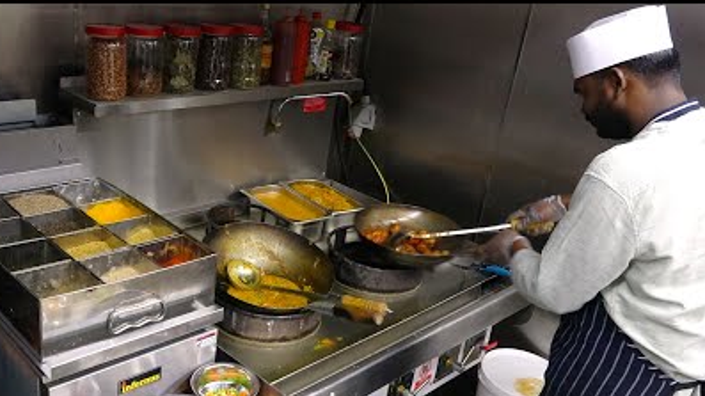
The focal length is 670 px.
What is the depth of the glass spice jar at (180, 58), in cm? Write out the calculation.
Opposite edges: (183, 23), (179, 93)
Actual size ≈ 23.1 cm
Apparent size = sqrt((183 - 179)^2 + (93 - 23)^2) = 70 px
Depth = focal length * actual size / apparent size = 670 * 23.1 / 70 = 221.1 cm
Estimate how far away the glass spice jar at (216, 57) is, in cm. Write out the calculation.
Opposite edges: (217, 23), (212, 90)
Actual size ≈ 22.8 cm
Apparent size = sqrt((217 - 212)^2 + (90 - 23)^2) = 67 px
Depth = focal length * actual size / apparent size = 670 * 22.8 / 67 = 228.0 cm
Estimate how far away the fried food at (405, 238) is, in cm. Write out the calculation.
Opposite edges: (364, 234), (448, 252)
Actual size ≈ 29.8 cm
Apparent size = sqrt((448 - 364)^2 + (252 - 234)^2) = 86 px
Depth = focal length * actual size / apparent size = 670 * 29.8 / 86 = 232.2 cm
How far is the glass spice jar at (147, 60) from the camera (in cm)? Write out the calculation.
Opposite edges: (145, 23), (145, 96)
Actual size ≈ 23.0 cm
Apparent size = 96 - 23 = 73 px
Depth = focal length * actual size / apparent size = 670 * 23.0 / 73 = 211.1 cm
